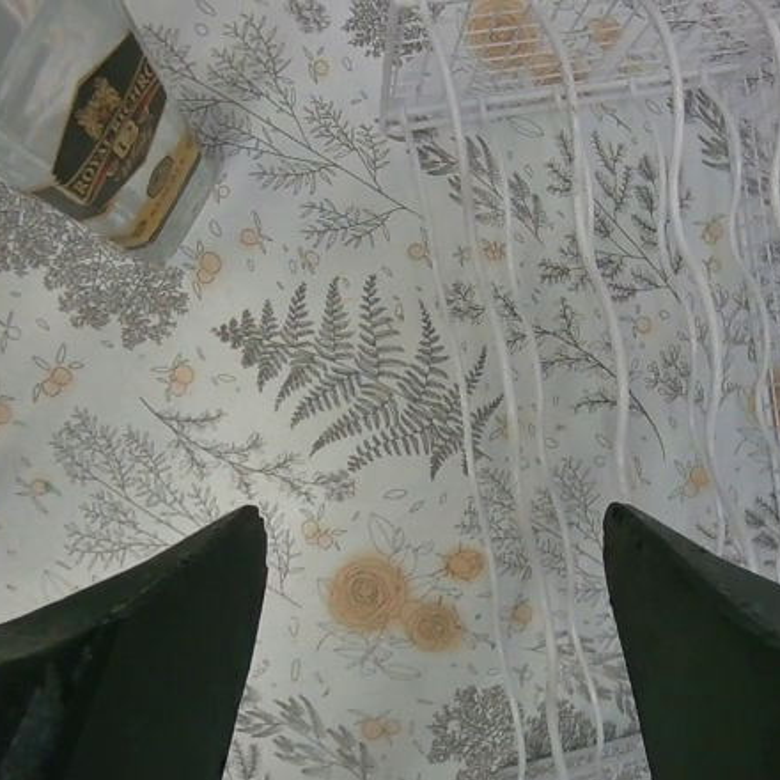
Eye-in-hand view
On the horizontal axis of the image, the gripper is positioned relative to the bottle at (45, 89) on the right.
Answer: to be horizontally centred in the photo, the brown label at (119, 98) moves right.
